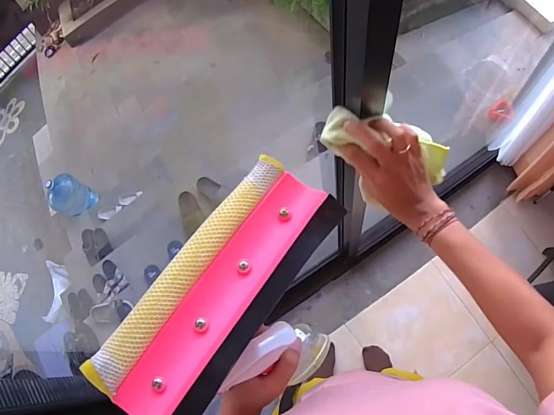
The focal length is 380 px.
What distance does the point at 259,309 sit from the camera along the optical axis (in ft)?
0.93

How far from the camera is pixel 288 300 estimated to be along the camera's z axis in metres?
1.33

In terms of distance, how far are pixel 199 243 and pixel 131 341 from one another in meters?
0.09

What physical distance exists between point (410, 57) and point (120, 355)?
232.6cm

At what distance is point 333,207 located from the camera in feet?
1.09

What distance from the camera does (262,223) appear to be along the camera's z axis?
328mm

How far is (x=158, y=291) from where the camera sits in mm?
277

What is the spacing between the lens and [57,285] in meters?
2.14

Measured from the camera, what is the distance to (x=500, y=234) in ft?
4.19

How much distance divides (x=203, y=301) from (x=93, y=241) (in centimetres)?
205.2

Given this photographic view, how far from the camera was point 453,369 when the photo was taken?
46.26 inches

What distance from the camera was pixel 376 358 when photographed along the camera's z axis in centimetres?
123.0

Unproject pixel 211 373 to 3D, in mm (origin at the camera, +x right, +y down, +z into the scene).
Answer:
(-51, 119, 258)

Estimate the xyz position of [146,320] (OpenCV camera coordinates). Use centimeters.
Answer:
(-9.9, 8.2, 26.5)

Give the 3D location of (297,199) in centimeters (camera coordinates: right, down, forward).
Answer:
(1.8, -0.7, 33.5)
